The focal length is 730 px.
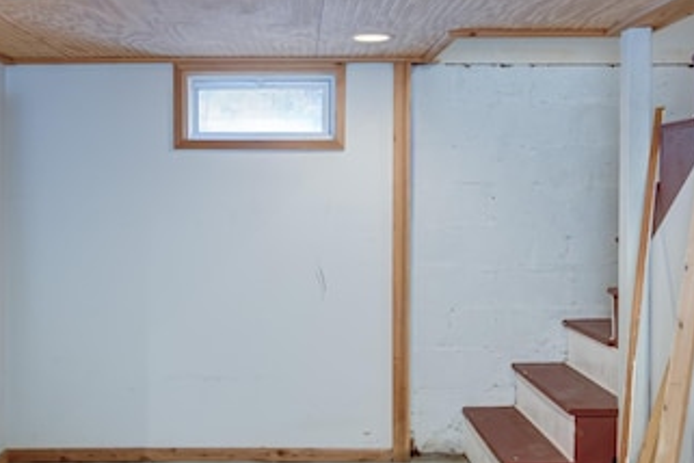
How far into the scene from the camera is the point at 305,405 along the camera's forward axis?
394 centimetres

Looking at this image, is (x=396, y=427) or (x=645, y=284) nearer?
(x=645, y=284)

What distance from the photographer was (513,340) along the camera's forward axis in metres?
4.01

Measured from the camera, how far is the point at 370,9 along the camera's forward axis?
9.12 ft

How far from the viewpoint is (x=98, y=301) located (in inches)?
151

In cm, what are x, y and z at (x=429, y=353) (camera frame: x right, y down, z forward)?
(43, 65, 398)

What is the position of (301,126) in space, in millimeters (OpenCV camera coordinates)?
(-255, -572, 3949)

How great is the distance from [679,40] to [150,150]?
9.22ft

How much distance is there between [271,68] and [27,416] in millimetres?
2273

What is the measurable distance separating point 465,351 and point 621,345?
3.38 feet

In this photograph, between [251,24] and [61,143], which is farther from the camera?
[61,143]

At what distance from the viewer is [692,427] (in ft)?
9.21

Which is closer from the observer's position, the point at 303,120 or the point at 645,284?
the point at 645,284

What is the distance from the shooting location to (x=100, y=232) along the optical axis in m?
3.82

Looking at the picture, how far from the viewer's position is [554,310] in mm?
4023

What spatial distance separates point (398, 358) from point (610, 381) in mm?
1042

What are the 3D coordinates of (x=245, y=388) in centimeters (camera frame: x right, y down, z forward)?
(-55, 84, 391)

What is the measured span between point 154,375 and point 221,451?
21.3 inches

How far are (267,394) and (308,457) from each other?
15.6 inches

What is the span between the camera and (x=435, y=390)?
3987 mm

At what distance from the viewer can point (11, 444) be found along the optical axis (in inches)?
150
